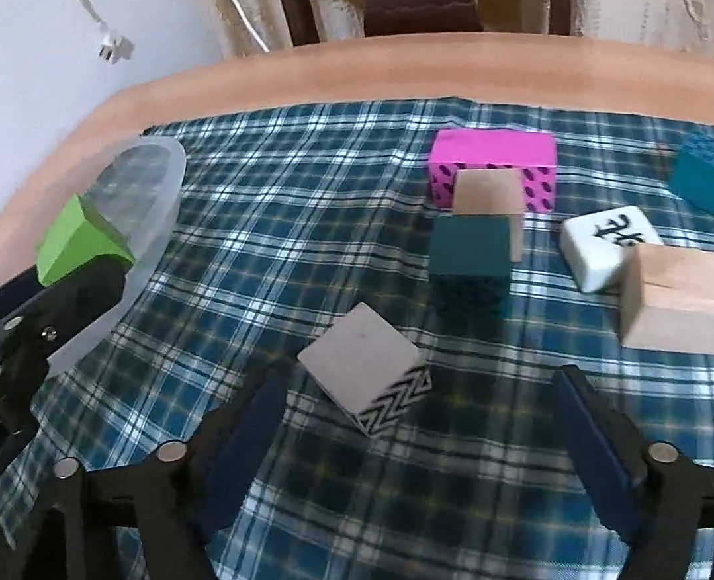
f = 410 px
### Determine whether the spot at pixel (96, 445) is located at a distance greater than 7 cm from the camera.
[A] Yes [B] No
[A]

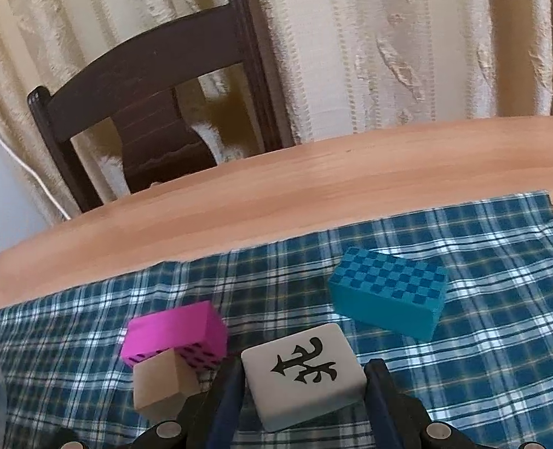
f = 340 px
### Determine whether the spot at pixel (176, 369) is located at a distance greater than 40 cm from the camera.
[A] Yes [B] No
[B]

